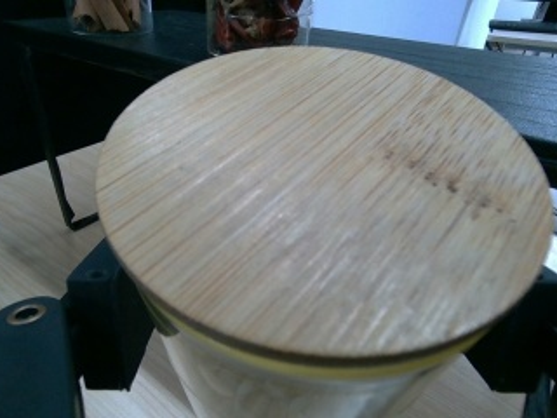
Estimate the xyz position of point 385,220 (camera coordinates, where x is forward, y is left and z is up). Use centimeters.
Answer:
(4.4, -1.2, -0.1)

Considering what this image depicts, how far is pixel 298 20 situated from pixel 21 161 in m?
1.324

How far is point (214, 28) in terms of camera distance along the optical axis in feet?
0.714

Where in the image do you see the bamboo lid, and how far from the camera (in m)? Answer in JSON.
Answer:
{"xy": [324, 197], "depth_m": 0.046}

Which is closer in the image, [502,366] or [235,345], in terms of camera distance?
[235,345]

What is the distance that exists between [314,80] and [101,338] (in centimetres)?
5.9

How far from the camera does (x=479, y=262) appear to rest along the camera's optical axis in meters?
0.041

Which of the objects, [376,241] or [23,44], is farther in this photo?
[23,44]

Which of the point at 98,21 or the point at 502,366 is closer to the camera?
the point at 502,366

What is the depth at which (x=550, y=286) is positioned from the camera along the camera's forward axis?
0.218 ft

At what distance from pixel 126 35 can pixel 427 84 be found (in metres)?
0.273

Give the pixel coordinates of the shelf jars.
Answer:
(108, 11)

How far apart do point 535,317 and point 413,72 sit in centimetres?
4.9

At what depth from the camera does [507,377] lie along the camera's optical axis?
0.071 m

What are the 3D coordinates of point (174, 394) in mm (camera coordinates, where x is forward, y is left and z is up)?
(268, 75, -134)

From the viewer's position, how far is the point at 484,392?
0.287m

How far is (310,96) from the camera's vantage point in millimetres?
62

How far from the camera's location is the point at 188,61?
0.215m

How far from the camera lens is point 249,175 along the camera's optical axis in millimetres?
48
